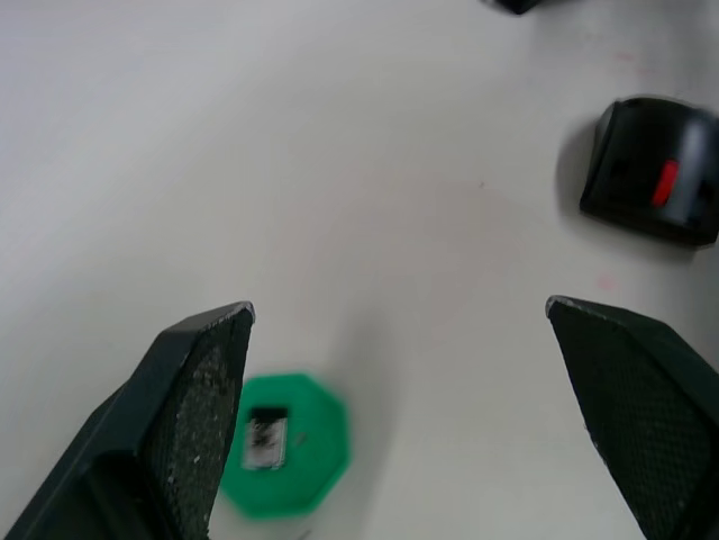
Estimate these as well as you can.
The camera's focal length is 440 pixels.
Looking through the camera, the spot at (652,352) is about 7 centimetres away.
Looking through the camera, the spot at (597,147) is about 23 centimetres away.
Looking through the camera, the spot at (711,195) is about 20 centimetres away.
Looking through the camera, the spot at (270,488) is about 14 centimetres away.
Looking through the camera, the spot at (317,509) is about 14 centimetres away.
